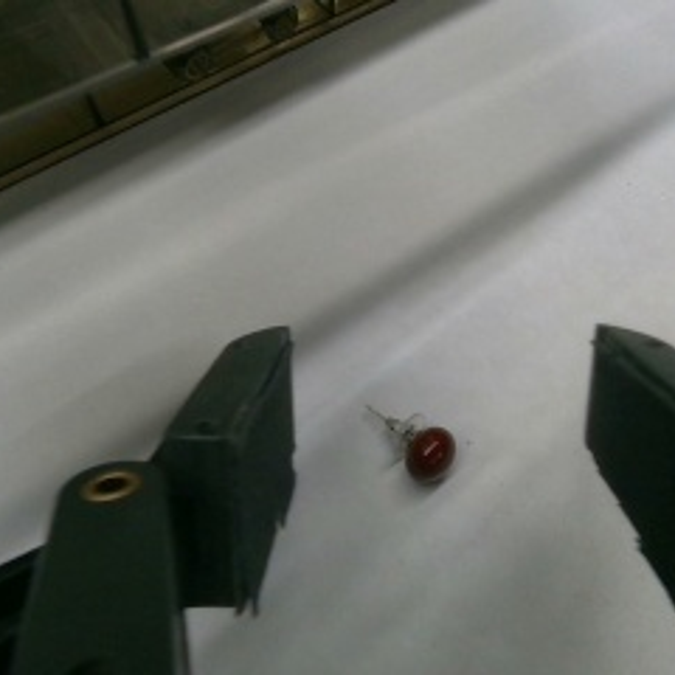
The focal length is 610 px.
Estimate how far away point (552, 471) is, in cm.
12.5
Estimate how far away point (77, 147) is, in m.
0.15
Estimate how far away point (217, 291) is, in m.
0.14
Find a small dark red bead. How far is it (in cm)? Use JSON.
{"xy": [431, 445], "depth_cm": 11.8}
